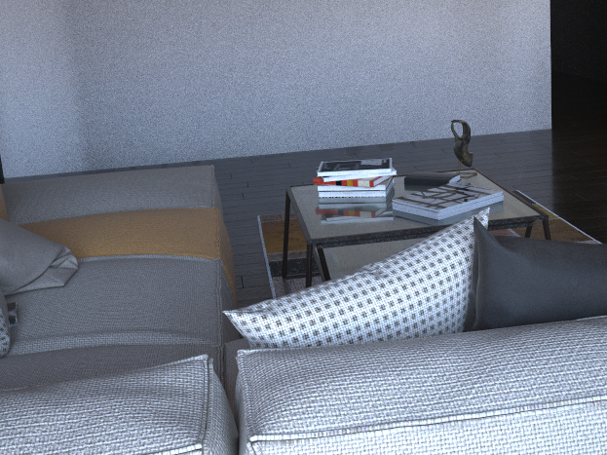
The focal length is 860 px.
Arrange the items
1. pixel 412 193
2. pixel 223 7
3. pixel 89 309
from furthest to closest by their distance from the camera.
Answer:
pixel 223 7 → pixel 412 193 → pixel 89 309

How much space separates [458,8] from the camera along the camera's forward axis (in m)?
6.05

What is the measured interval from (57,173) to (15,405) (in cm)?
516

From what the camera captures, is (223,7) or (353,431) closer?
(353,431)

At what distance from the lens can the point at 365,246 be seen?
3204 millimetres

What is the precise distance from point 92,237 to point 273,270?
1.00 m

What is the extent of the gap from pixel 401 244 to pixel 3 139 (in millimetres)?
3735

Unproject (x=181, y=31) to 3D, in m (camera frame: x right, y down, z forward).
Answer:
(-0.84, -1.34, 5.90)

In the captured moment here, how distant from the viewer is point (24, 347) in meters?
1.99

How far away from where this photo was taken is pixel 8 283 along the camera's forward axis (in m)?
2.24

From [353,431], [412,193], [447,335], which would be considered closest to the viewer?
[353,431]

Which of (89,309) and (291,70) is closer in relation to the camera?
(89,309)

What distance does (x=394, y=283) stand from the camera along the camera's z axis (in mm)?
1345

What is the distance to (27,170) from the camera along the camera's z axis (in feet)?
19.8

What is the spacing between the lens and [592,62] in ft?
29.4

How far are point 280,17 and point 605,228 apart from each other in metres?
2.98

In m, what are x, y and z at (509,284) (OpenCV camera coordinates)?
(0.32, 0.09, 1.32)

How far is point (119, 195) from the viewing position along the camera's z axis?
3.48m

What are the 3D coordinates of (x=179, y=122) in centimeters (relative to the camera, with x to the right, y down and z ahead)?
(-87, -74, 607)

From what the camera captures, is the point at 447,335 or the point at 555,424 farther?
the point at 447,335

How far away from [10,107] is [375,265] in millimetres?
5076

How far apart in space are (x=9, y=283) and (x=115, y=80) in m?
3.91

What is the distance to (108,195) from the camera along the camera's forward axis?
3.48 metres
